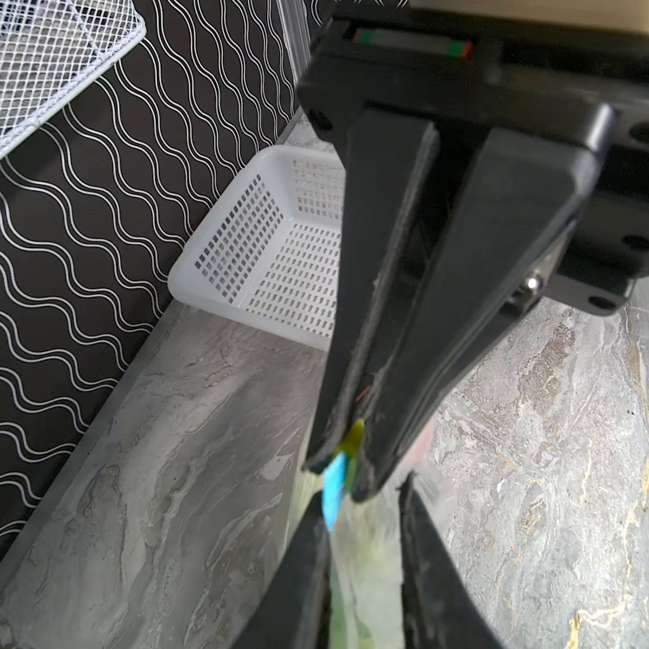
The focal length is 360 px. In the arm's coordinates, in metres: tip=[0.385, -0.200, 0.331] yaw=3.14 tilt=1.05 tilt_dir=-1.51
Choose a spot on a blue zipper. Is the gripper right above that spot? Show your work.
Blue zipper: at (336, 498)
Spot straight below the gripper: (365, 512)
Error right in the picture ≈ -0.005 m
Error up in the picture ≈ 0.002 m
Picture right, in the arm's axes = (cos(yaw), sin(yaw)) = (cos(3.14), sin(3.14)) = (-1.000, 0.002)
Picture up, in the arm's axes = (-sin(yaw), cos(yaw)) = (-0.002, -1.000)
Move = error right · picture right + error up · picture up = -0.005 · (-1.000, 0.002) + 0.002 · (-0.002, -1.000) = (0.005, -0.002) m
Target = tip + move = (0.385, -0.200) + (0.005, -0.002) = (0.390, -0.202) m
Length of the move = √(0.005² + (-0.002)²) = 0.005 m
Lined up (within 0.02 m)? 0.005 < 0.02, so yes
